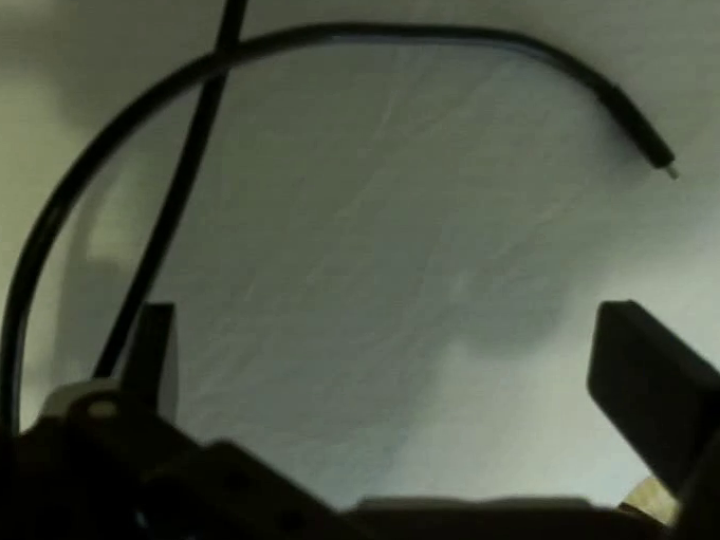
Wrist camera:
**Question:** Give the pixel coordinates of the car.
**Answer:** Not in this picture.

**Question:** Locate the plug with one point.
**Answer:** (635,128)

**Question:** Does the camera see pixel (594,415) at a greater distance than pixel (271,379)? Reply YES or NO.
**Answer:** YES.

